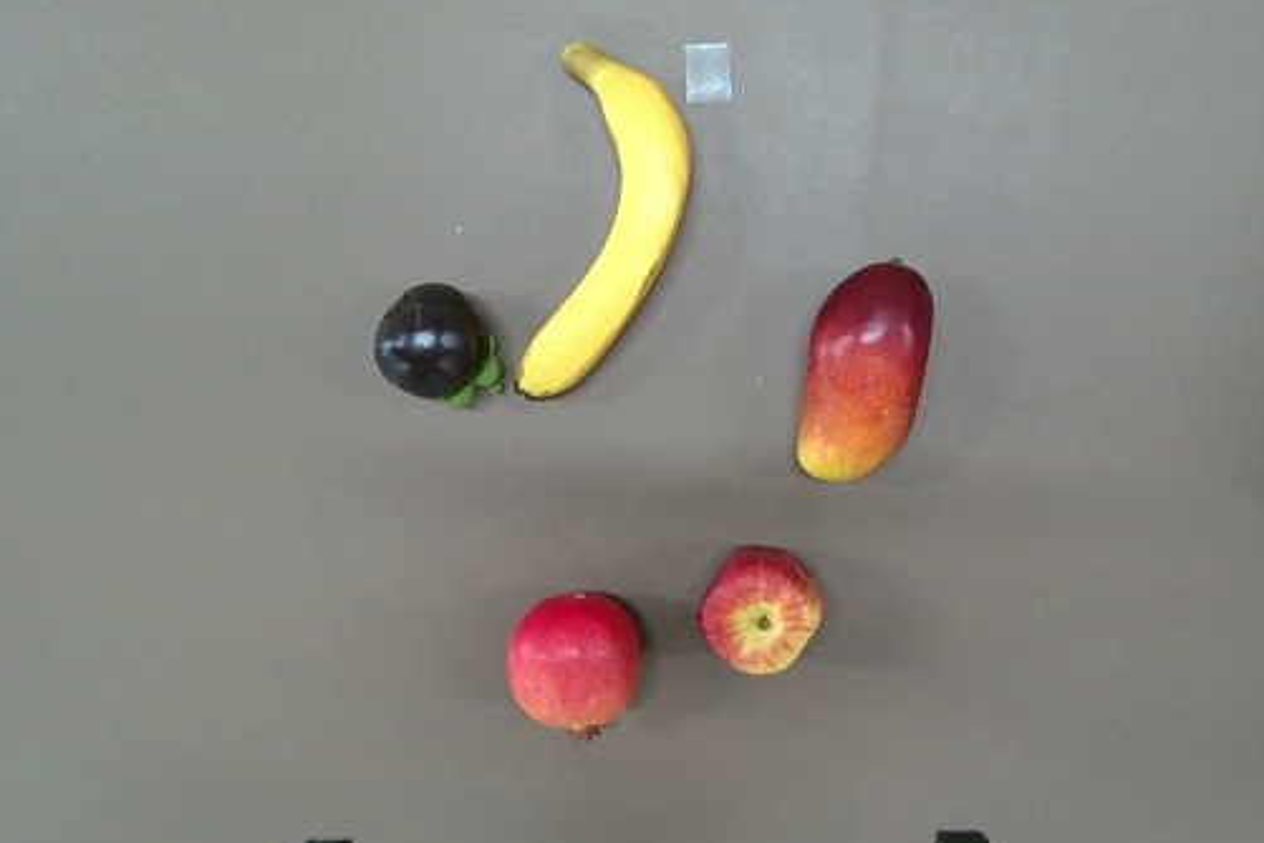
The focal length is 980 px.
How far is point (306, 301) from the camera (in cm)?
56.8
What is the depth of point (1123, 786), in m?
0.61
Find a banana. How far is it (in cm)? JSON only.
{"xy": [647, 129], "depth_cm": 51.0}
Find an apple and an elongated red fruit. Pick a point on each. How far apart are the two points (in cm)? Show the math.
Apple: pixel (760, 614), depth ~ 53.8 cm
Elongated red fruit: pixel (871, 326), depth ~ 50.3 cm
Offset in the image plane ~ 16.2 cm
Depth offset = 53.8 - 50.3 = 3.5 cm
Total distance = sqrt(offset in the image plane**2 + depth offset**2) = sqrt(16.2**2 + 3.5**2) = 16.6 cm
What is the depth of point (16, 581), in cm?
61.8
